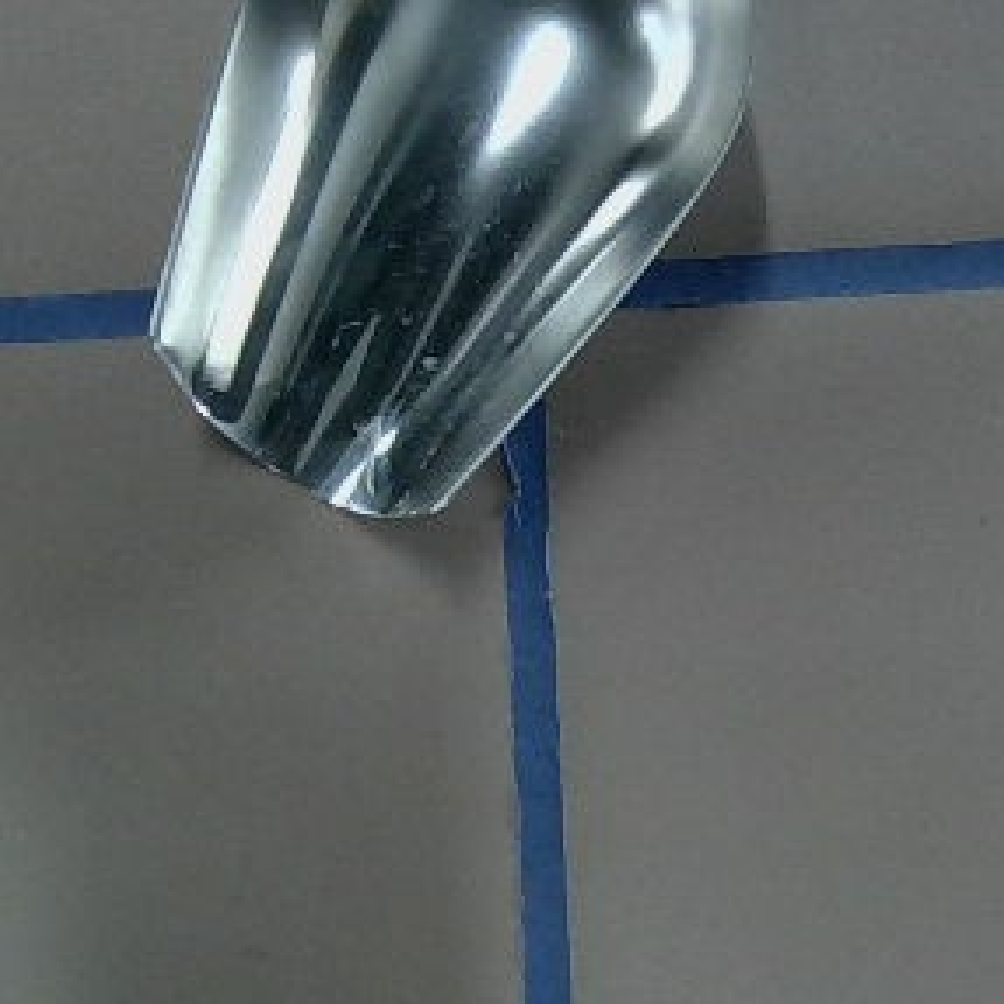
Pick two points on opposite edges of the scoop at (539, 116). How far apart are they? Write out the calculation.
Actual span ≈ 9.7 cm
Edges: (235, 26), (718, 170)
Span in the image = √((718 - 235)² + (170 - 26)²) = 504 px
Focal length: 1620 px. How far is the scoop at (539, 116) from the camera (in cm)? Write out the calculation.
Distance from the camera = focal length × actual span / span in the image = 1620 × 9.7 / 504 = 31.2 cm
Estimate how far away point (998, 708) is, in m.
0.340
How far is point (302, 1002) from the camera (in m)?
0.348
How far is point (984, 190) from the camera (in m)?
0.339
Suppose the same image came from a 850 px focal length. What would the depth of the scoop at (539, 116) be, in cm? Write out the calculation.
Distance from the camera = focal length × actual span / span in the image = 850 × 9.7 / 504 = 16.4 cm
